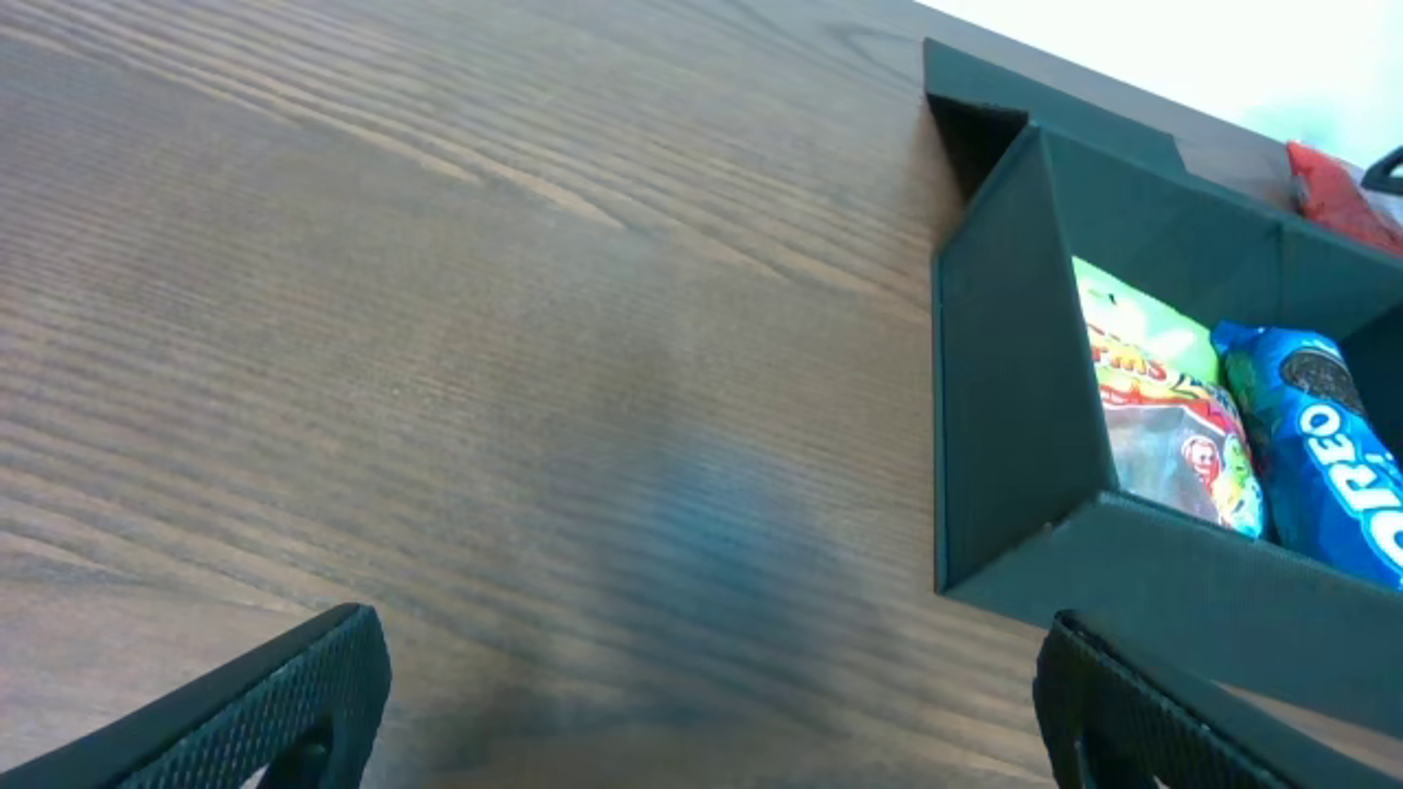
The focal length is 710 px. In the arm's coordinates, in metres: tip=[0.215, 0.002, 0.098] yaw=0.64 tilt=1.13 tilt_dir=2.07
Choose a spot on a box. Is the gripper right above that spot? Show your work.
Box: pixel (1055, 544)
Spot straight below the gripper: (580, 781)
Offset right in the picture: about 0.121 m
Offset up in the picture: about 0.058 m
Picture right, in the arm's axes = (cos(yaw), sin(yaw)) = (cos(0.64), sin(0.64)) = (0.802, 0.597)
Picture up, in the arm's axes = (-sin(yaw), cos(yaw)) = (-0.597, 0.802)
Move = offset right * picture right + offset up * picture up = 0.121 * (0.802, 0.597) + 0.058 * (-0.597, 0.802) = (0.062, 0.119) m
Target = tip + move = (0.215, 0.002) + (0.062, 0.119) = (0.277, 0.121) m
Distance to move = sqrt(0.062^2 + 0.119^2) = 0.134 m
Lined up (within 0.02 m)? 0.134 >= 0.02, so no
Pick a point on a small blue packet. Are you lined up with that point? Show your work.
Small blue packet: pixel (1327, 472)
Spot straight below the gripper: (580, 781)
Offset right in the picture: about 0.273 m
Offset up in the picture: about 0.114 m
Picture right, in the arm's axes = (cos(yaw), sin(yaw)) = (cos(0.64), sin(0.64)) = (0.802, 0.597)
Picture up, in the arm's axes = (-sin(yaw), cos(yaw)) = (-0.597, 0.802)
Move = offset right * picture right + offset up * picture up = 0.273 * (0.802, 0.597) + 0.114 * (-0.597, 0.802) = (0.151, 0.254) m
Target = tip + move = (0.215, 0.002) + (0.151, 0.254) = (0.366, 0.256) m
Distance to move = sqrt(0.151^2 + 0.254^2) = 0.295 m
Lined up (within 0.02 m)? 0.295 >= 0.02, so no
